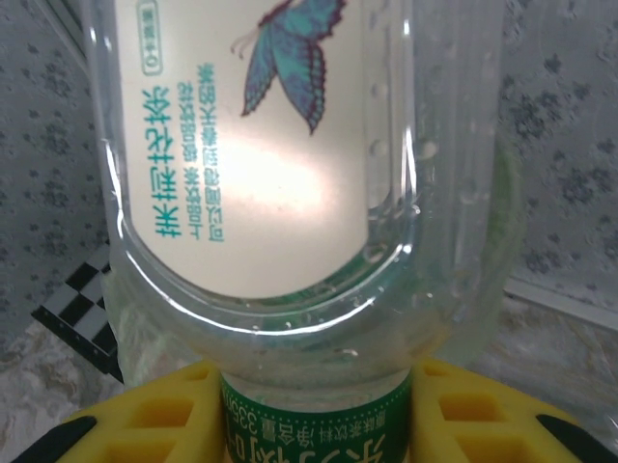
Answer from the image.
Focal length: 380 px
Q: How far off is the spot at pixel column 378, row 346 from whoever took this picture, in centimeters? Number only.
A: 6.3
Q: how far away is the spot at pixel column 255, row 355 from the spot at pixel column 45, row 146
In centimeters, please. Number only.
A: 65.9
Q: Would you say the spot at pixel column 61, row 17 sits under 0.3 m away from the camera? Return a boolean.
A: False
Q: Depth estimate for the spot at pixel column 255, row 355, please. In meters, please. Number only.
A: 0.060
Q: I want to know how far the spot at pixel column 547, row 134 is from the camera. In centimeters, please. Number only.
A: 32.7
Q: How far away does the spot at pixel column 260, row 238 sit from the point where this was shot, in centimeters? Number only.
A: 5.5
